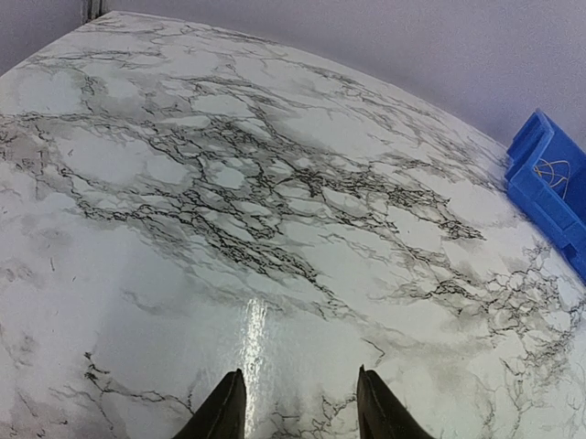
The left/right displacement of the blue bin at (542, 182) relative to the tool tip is 31.6 cm to the right.
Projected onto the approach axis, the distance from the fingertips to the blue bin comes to 24.8 cm.
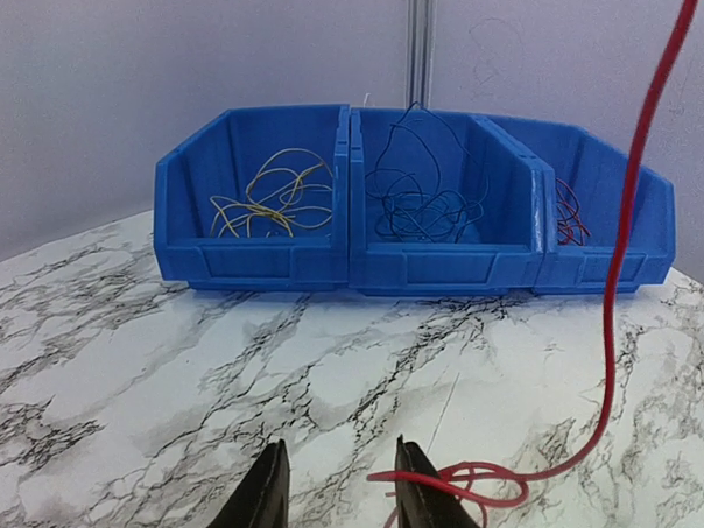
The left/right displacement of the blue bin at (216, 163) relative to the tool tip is 13.1 cm to the left.
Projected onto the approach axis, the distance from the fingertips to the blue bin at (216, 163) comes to 33.7 cm.
